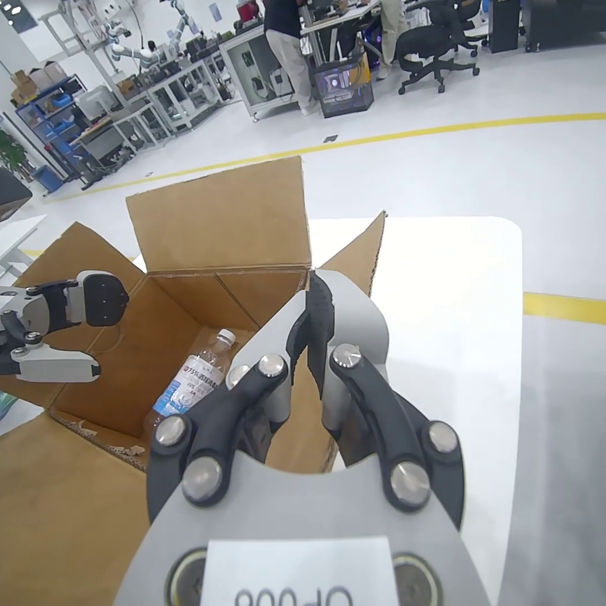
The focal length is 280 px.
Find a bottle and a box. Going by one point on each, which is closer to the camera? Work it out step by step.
Bottle: pixel (201, 373), depth ~ 40.9 cm
Box: pixel (51, 508), depth ~ 20.3 cm
Depths: 20.3 < 40.9
Closer to the camera: box
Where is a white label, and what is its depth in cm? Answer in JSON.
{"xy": [337, 571], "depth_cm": 4.5}
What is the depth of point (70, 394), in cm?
34.4
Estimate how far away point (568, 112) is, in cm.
159.1
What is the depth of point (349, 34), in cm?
249.2
